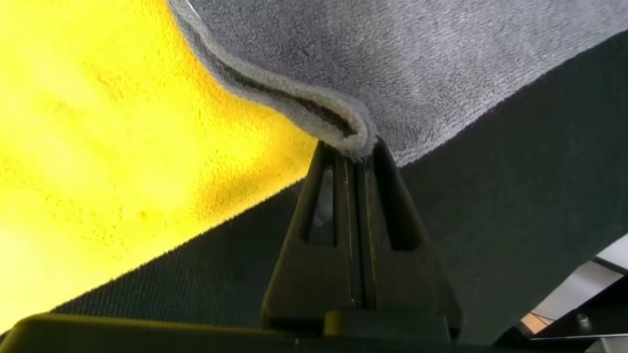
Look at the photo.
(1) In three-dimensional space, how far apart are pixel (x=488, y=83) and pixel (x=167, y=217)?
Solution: 150mm
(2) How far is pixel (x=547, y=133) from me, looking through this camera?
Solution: 210mm
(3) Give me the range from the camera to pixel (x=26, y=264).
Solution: 112mm
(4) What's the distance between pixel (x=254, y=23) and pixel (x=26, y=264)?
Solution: 110mm
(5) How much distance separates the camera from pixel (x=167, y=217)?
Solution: 128mm
